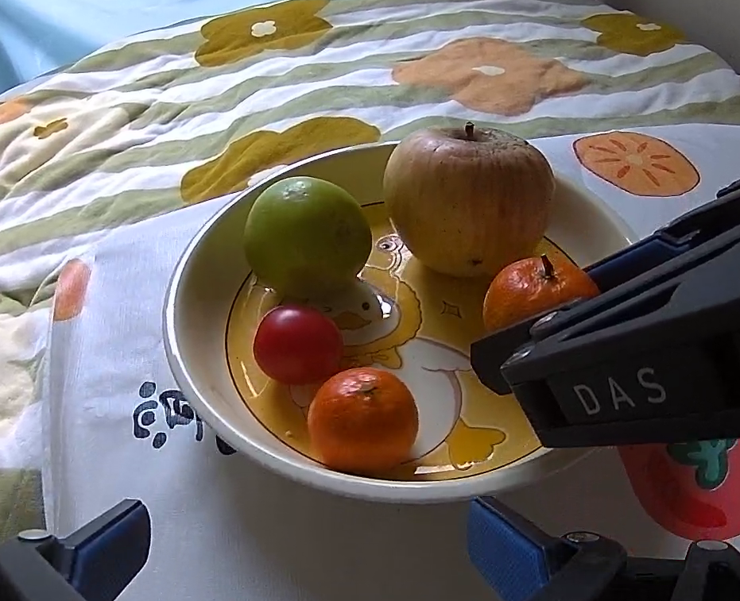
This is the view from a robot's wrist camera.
Query: Could you check which is nearer to the camera, the point at column 588, row 36 or the point at column 146, row 583?
Result: point at column 146, row 583
Query: Which has the lower depth value, the point at column 443, row 337 or the point at column 304, row 575?
Result: point at column 304, row 575
Query: Looking at this photo, what's the depth of the point at column 386, row 534 in metres? Number only.
Result: 0.188
Query: I want to know how far the point at column 184, row 259 is from the camera. I need it in metres. Number only.
Result: 0.244
Query: The point at column 443, row 337 from the point at column 146, row 583, distance in metres? Number only.
Result: 0.149
